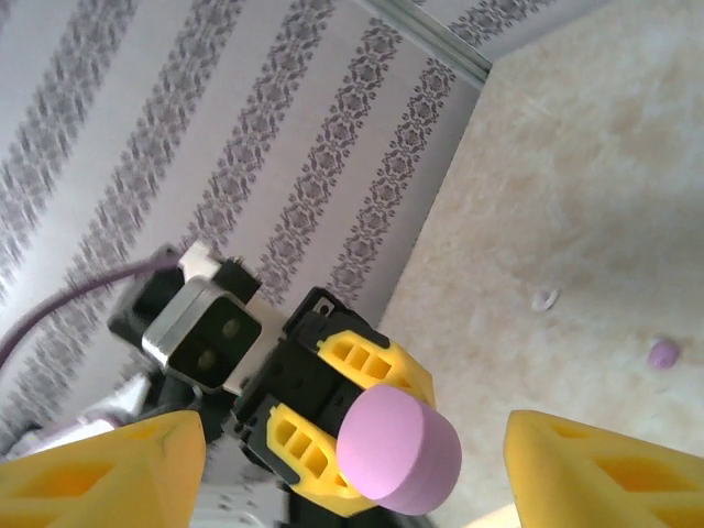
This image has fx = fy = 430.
[request] The gripper is over the white earbud near (543, 298) and must go to the purple earbud near (662, 353). Which way across the image should it move, left or right?
[reply] right
[request] Hit the purple earbud near (662, 353) sideways toward the nearest side edge of the frame. Which way is that, left or right?
[reply] right
[request] Suppose a robot must pull the white earbud near (543, 298), not push it, so it lines up with the image centre. Which side of the white earbud near (543, 298) should the gripper hold, right or left?
[reply] left
